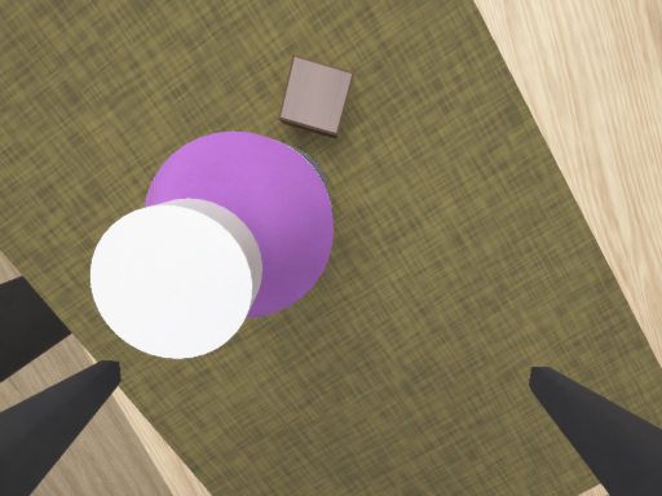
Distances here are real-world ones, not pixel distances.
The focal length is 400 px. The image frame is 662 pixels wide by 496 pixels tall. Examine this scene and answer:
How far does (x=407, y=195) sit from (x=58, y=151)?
0.23 m

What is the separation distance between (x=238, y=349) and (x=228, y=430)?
0.07 meters

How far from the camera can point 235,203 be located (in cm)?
9.6

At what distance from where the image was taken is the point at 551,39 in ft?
0.83

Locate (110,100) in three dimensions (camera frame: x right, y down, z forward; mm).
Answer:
(-141, -94, 256)

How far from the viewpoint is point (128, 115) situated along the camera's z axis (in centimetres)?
25.8

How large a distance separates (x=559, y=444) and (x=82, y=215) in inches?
15.52

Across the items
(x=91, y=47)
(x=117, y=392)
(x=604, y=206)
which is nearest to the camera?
(x=91, y=47)

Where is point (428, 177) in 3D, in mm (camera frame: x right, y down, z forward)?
(66, -47, 270)

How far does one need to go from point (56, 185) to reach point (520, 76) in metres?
0.31

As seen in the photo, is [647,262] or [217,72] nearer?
[217,72]

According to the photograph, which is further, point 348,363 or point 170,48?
point 348,363

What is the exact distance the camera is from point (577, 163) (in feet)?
0.89

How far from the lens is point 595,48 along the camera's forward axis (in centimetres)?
25.4

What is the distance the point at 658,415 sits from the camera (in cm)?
31.3

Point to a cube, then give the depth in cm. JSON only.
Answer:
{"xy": [316, 96], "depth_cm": 22.4}

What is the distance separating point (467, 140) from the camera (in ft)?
0.87

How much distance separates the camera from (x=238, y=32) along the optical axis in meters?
0.25

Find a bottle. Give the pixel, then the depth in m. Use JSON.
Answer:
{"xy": [206, 253], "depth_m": 0.074}
